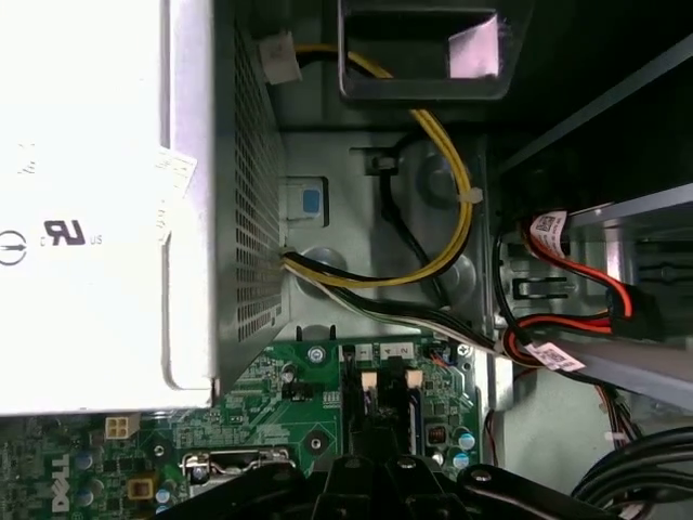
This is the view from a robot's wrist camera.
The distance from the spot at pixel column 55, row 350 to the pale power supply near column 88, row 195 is 2.6 cm.
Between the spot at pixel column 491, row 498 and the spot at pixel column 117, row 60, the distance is 11.3 cm.
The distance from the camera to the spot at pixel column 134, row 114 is 7.0 cm.
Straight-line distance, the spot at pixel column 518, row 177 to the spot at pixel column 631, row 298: 7.8 cm.
